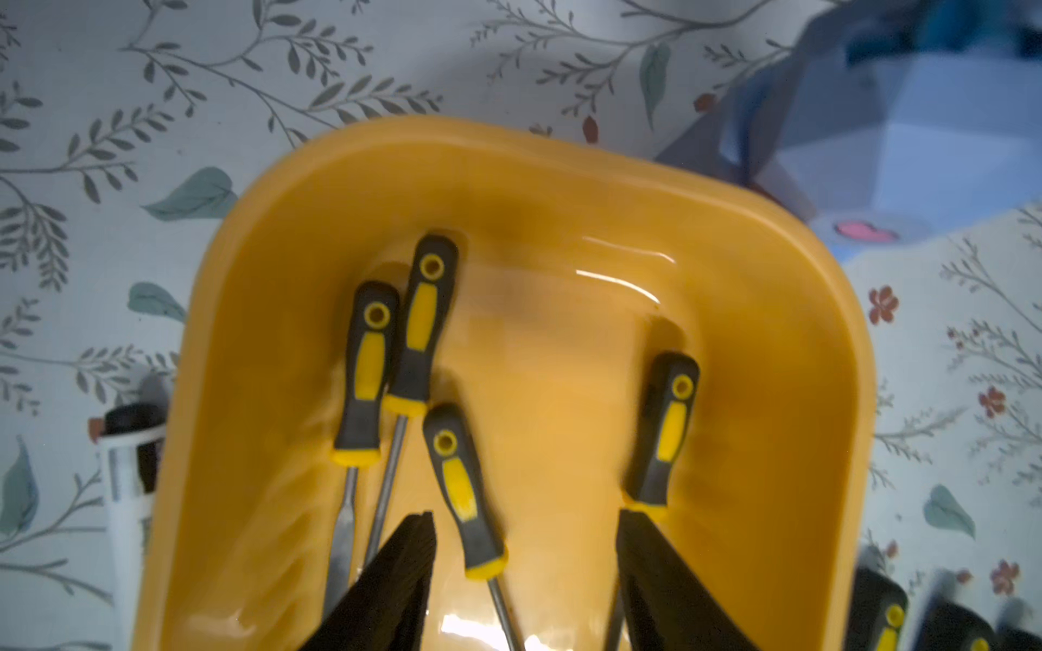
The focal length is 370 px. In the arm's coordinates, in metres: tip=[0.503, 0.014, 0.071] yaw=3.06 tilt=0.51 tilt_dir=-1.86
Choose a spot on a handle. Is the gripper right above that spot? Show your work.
Handle: pixel (450, 444)
Spot straight below the gripper: (505, 463)
Gap right in the picture ≈ -0.021 m
Gap up in the picture ≈ 0.011 m
Picture right, in the arm's axes = (cos(yaw), sin(yaw)) = (cos(3.06), sin(3.06)) = (-0.997, 0.082)
Picture up, in the arm's axes = (-sin(yaw), cos(yaw)) = (-0.082, -0.997)
Move = gap right × picture right + gap up × picture up = -0.021 × (-0.997, 0.082) + 0.011 × (-0.082, -0.997) = (0.020, -0.013) m
Goal = tip + move = (0.503, 0.014) + (0.020, -0.013) = (0.523, 0.001) m
Length of the move = √(0.020² + (-0.013)²) = 0.024 m
Lined up (within 0.02 m)? 0.024 ≥ 0.02, so no
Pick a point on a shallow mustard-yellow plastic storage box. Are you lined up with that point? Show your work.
Shallow mustard-yellow plastic storage box: pixel (624, 259)
Spot straight below the gripper: (505, 463)
Gap right in the picture ≈ 0.044 m
Gap up in the picture ≈ 0.076 m
Picture right, in the arm's axes = (cos(yaw), sin(yaw)) = (cos(3.06), sin(3.06)) = (-0.997, 0.082)
Picture up, in the arm's axes = (-sin(yaw), cos(yaw)) = (-0.082, -0.997)
Move = gap right × picture right + gap up × picture up = 0.044 × (-0.997, 0.082) + 0.076 × (-0.082, -0.997) = (-0.050, -0.072) m
Goal = tip + move = (0.503, 0.014) + (-0.050, -0.072) = (0.453, -0.058) m
Length of the move = √((-0.050)² + (-0.072)²) = 0.088 m
Lined up (within 0.02 m)? 0.088 ≥ 0.02, so no
